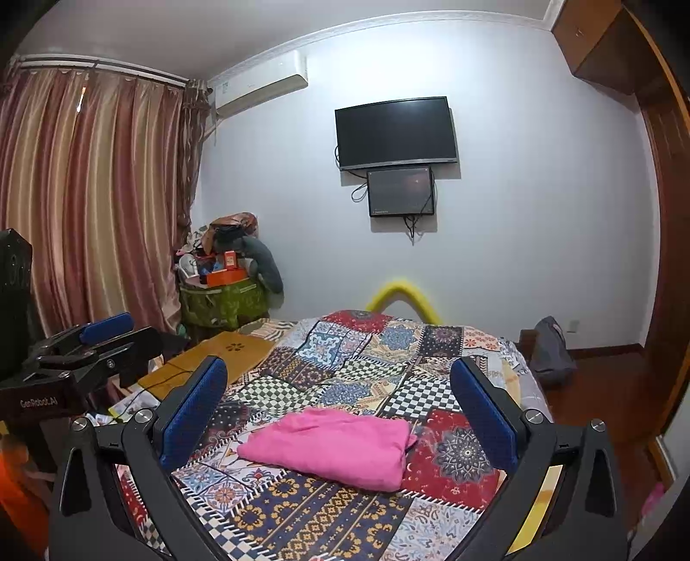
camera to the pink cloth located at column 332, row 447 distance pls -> 0.36 metres
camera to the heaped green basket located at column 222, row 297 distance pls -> 1.66 metres
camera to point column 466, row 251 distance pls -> 1.50 metres
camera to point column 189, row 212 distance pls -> 2.05 metres
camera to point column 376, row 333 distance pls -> 0.94 metres
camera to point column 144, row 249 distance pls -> 1.52 metres
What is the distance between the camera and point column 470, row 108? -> 1.25 metres
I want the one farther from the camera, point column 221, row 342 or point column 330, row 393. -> point column 221, row 342
